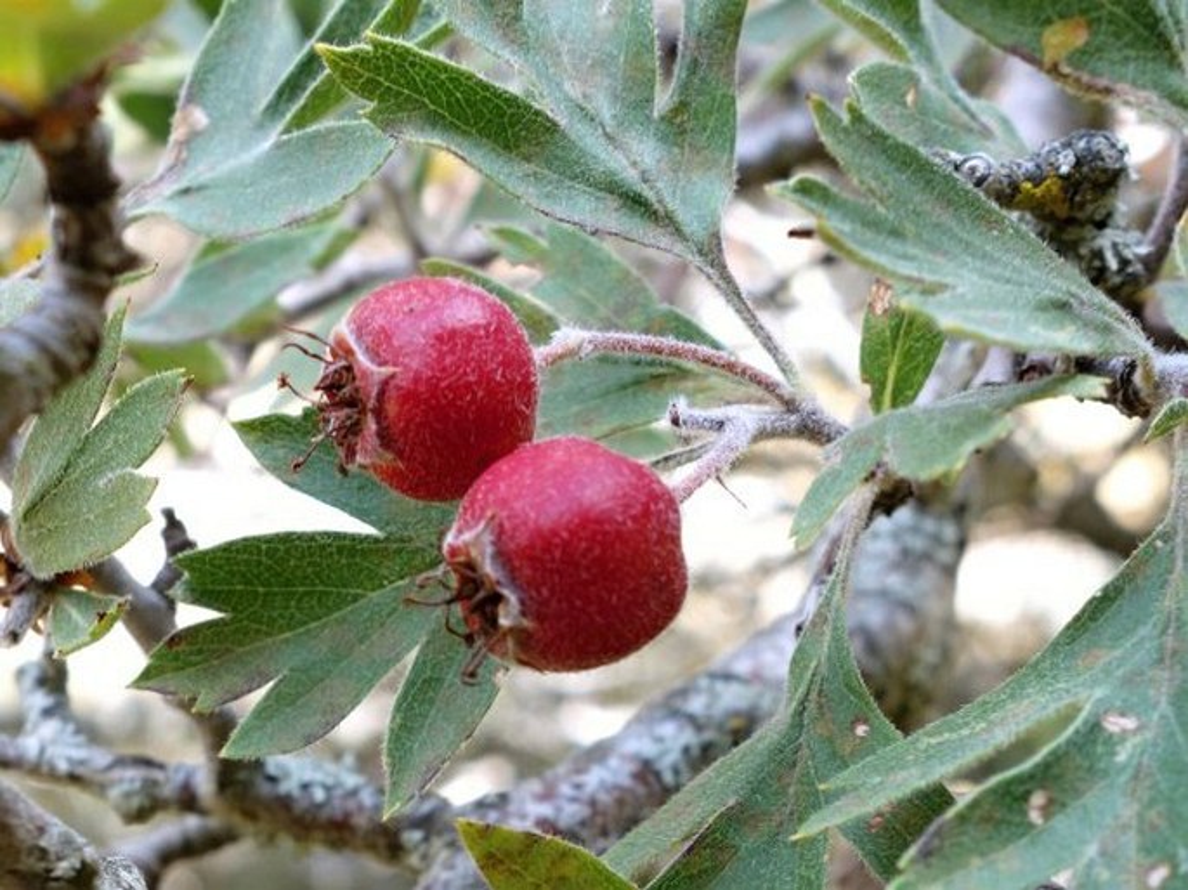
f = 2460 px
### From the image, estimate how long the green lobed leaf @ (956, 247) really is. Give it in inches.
A ruler laid along the green lobed leaf @ (956, 247) would read about 1.0 in.

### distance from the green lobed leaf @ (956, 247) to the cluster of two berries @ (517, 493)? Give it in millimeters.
The distance from the green lobed leaf @ (956, 247) to the cluster of two berries @ (517, 493) is 33 mm.

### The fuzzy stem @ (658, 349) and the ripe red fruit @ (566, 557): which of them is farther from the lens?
Measured from the camera, the farther of the fuzzy stem @ (658, 349) and the ripe red fruit @ (566, 557) is the fuzzy stem.

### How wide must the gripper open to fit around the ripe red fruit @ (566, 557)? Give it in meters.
The real width of the ripe red fruit @ (566, 557) is roughly 0.015 m.

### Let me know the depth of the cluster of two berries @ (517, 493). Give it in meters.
From where the picture was taken, the cluster of two berries @ (517, 493) is about 0.152 m away.

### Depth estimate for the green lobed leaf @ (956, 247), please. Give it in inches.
The camera sees the green lobed leaf @ (956, 247) at a depth of 6.2 in.

